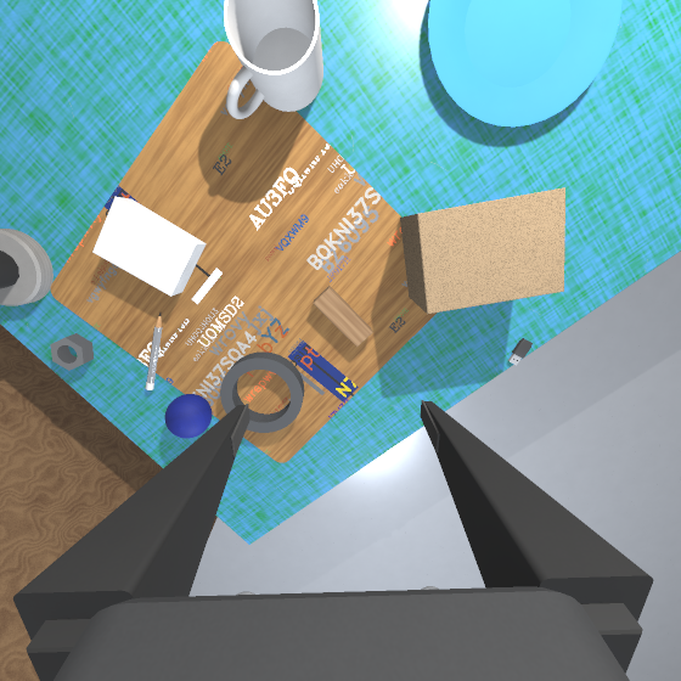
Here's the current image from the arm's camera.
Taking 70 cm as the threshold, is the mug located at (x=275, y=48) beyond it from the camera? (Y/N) N
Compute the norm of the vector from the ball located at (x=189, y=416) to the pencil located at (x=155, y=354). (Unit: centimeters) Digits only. 9.5
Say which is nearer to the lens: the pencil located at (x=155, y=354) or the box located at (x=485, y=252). box
